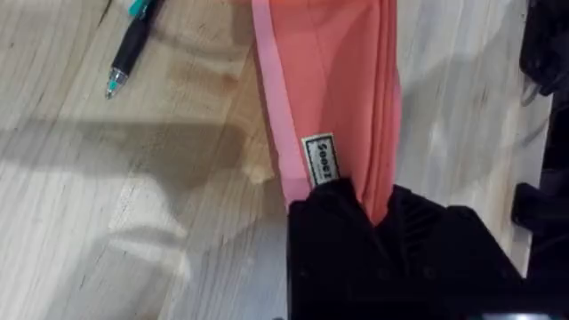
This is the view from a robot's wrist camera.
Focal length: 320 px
Which is further into the scene, the surface at <468, 247> or the surface at <538, 139>? Use a full sentence. -> Comparing the surface at <468, 247> with the surface at <538, 139>, the object at greater depth is the surface at <538, 139>.
Check the photo: how much farther is the surface at <189, 36> than the surface at <452, 254>, in m? Use a full sentence. -> The surface at <189, 36> is farther from the camera than the surface at <452, 254> by 0.09 m.
I need to know which of the surface at <364, 35> and the surface at <144, 294> is farther from the camera. Use a full sentence. -> Measured from the camera, the farther of the surface at <364, 35> and the surface at <144, 294> is the surface at <144, 294>.
distance from camera to the surface at <378, 172>, in m? Tell me briefly. -> The surface at <378, 172> is at a depth of 0.17 m.
